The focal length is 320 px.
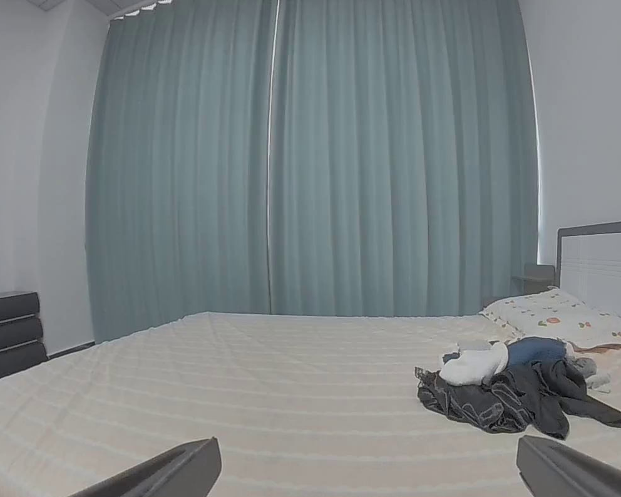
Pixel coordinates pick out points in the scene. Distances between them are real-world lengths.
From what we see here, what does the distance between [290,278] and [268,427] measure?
4.947 feet

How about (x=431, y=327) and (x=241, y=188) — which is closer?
(x=431, y=327)

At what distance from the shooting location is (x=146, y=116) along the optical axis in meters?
2.35

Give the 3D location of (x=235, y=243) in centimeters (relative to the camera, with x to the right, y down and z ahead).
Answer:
(-49.4, -3.9, 215.6)

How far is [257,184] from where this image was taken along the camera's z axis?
2119 mm

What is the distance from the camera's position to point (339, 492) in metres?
0.38

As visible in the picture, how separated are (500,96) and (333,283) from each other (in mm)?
1608

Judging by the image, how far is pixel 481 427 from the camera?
49.2 centimetres

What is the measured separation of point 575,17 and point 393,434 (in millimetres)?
1942

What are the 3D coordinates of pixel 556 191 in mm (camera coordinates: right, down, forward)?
(1319, -346, 1454)

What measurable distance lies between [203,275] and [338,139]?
1.26 metres

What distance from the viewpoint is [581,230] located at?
45.67 inches

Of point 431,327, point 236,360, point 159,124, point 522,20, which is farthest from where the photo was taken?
point 159,124

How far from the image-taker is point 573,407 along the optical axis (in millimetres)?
473

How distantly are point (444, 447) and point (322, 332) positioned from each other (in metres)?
0.89

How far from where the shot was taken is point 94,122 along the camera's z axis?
2479mm

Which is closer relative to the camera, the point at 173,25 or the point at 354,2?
the point at 354,2

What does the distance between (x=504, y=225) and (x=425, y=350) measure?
120.5 centimetres

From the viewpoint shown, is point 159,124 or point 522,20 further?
point 159,124

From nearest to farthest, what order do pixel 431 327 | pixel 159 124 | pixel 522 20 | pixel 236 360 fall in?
pixel 236 360, pixel 431 327, pixel 522 20, pixel 159 124

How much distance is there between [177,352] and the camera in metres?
1.08

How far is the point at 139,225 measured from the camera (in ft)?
7.71

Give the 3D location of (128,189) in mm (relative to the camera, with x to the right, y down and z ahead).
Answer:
(-1397, -468, 2375)
